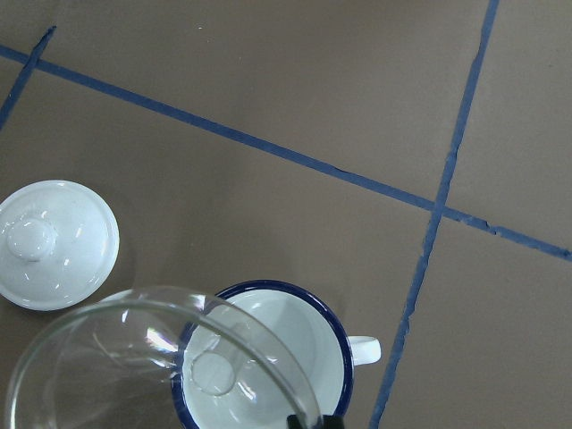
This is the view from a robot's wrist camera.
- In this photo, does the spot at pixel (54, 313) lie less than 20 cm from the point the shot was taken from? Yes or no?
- No.
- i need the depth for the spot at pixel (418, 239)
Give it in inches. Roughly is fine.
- 15 in.
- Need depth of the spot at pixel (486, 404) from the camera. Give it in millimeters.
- 356 mm.
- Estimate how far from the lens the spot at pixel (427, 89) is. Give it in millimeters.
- 404 mm.
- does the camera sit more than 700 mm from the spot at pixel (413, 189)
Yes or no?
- No.
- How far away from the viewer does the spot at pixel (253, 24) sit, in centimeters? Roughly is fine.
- 40 cm.
